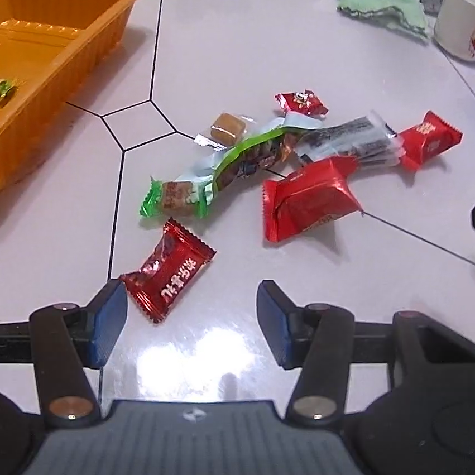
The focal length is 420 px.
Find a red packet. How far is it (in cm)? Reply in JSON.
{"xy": [307, 200], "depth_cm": 24.5}
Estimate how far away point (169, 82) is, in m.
0.364
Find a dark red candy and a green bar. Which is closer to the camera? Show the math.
Dark red candy: at (167, 270), depth: about 22.9 cm
Green bar: at (176, 197), depth: about 25.8 cm
Comparison: 22.9 < 25.8
Closer to the camera: dark red candy
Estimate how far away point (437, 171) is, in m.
0.314
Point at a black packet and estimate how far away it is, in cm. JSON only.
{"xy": [355, 138], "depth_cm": 29.4}
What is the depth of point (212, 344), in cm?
21.7
